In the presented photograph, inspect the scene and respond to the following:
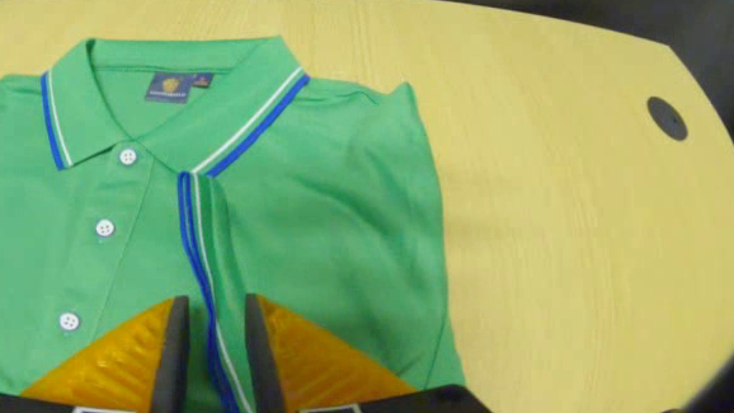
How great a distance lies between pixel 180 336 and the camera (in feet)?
0.38

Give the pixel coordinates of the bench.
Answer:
(563, 217)

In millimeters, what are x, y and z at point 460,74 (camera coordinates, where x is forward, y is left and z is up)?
(284, -74, 102)

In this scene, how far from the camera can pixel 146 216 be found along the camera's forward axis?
17.3cm

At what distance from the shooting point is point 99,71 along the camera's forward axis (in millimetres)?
221

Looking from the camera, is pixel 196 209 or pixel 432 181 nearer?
pixel 196 209

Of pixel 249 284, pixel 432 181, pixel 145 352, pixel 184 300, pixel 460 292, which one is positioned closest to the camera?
pixel 145 352

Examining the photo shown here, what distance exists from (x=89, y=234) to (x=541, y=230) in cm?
23.4

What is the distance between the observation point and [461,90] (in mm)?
272

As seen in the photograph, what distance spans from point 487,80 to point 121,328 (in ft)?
0.93

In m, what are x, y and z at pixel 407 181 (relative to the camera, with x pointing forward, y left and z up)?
(0.207, -0.020, 0.014)

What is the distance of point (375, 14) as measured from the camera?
0.32 metres

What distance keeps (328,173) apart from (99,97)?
0.15 meters

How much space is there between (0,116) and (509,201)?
0.33 meters

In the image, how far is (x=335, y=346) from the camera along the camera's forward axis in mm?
120

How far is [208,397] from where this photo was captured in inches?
5.44

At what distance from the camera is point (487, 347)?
0.17 meters

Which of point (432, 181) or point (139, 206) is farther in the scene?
point (432, 181)
